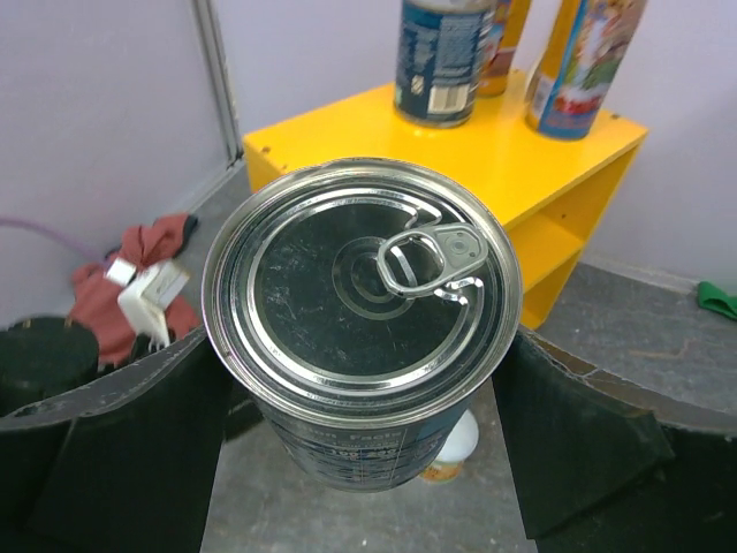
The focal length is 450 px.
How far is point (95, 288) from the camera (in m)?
0.643
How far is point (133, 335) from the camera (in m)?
0.640
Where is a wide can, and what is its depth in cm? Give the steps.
Pixel: (362, 285)
Opposite edges: (253, 394), (495, 219)
Apparent size = sqrt((495 - 253)**2 + (394 - 219)**2) = 299 px
Real size ~ 8.0 cm
Distance from the camera = focal length * real size / apparent size = 450 * 8.0 / 299 = 12.0 cm
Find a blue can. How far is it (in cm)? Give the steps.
Pixel: (441, 35)
Opposite edges: (397, 57), (480, 65)
Apparent size = sqrt((480 - 397)**2 + (65 - 57)**2) = 83 px
Real size ~ 7.8 cm
Distance from the camera = focal length * real size / apparent size = 450 * 7.8 / 83 = 42.3 cm
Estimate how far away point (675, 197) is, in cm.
69.9
